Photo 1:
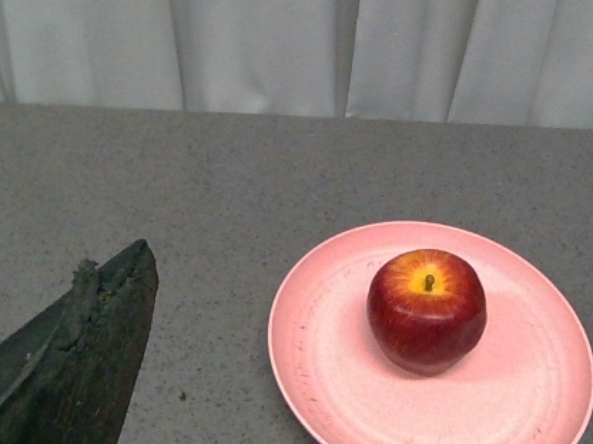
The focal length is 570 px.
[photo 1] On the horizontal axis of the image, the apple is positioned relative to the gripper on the right.
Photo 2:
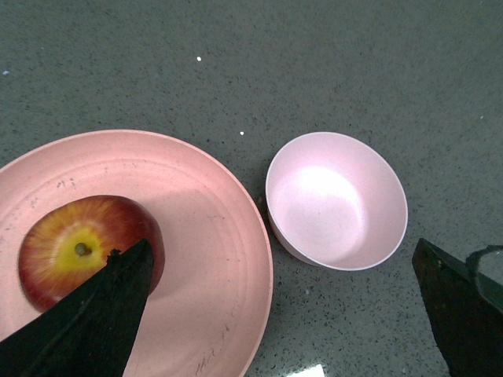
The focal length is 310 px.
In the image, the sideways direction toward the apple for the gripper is left.
